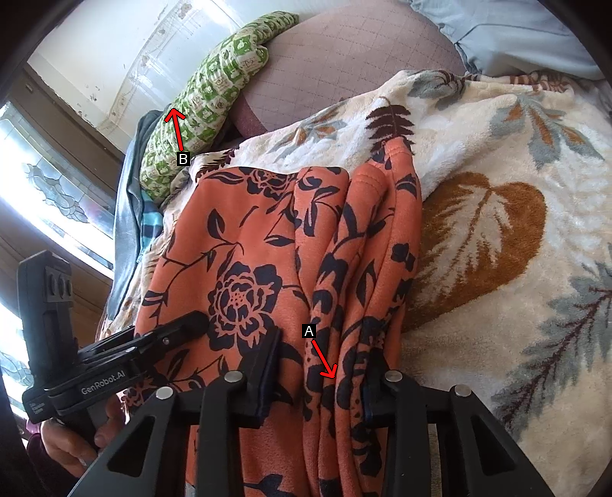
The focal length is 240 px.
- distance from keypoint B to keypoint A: 25 inches.
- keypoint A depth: 4 inches.
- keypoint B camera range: 16 inches.
